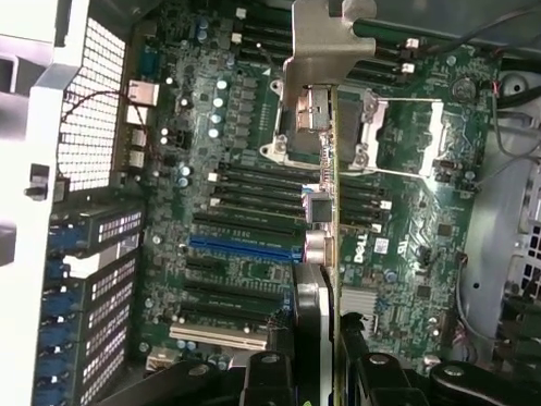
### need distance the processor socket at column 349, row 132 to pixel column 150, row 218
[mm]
190 millimeters

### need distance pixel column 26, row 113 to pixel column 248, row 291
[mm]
256 millimeters

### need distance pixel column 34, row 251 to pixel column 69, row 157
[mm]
68 millimeters

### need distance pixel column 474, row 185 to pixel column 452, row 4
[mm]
148 millimeters

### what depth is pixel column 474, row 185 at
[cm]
35.8 centimeters

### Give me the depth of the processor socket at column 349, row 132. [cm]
36.6 centimeters

